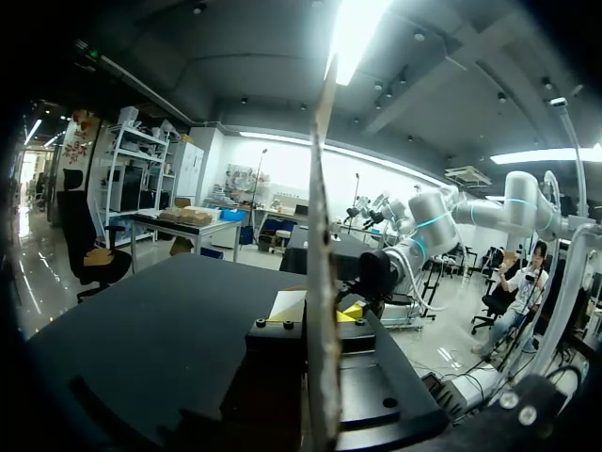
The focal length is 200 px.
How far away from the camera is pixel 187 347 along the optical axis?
0.25 meters

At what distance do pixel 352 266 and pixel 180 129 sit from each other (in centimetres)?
450.2

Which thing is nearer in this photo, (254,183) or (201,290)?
(201,290)

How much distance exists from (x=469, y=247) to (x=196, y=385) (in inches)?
241.58

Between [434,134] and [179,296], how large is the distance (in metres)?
5.04

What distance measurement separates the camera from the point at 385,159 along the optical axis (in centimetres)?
442.0

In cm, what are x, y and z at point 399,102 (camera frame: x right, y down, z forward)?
(136.1, -199.5, 231.1)

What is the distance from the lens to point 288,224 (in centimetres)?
409.1

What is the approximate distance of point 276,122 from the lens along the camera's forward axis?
3.96 m

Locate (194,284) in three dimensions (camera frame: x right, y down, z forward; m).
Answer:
(-0.317, 0.142, 0.463)

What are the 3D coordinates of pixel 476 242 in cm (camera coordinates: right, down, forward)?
(480.5, 27.4, 422.1)

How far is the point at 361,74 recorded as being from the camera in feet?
7.70

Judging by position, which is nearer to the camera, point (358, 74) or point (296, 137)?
point (358, 74)

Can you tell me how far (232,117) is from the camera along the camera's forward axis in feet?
12.57

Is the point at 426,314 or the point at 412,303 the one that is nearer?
the point at 412,303

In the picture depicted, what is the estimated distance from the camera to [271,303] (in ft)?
1.57

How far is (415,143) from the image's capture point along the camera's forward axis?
13.853 feet

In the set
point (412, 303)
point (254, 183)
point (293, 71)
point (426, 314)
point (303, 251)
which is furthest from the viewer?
point (254, 183)

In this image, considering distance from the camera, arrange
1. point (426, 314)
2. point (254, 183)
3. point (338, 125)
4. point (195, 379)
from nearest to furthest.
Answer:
point (195, 379) → point (426, 314) → point (338, 125) → point (254, 183)

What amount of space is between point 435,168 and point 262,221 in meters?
4.64

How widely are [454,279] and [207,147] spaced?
6.62 m

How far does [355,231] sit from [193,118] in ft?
14.26

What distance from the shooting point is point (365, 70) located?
2.19m
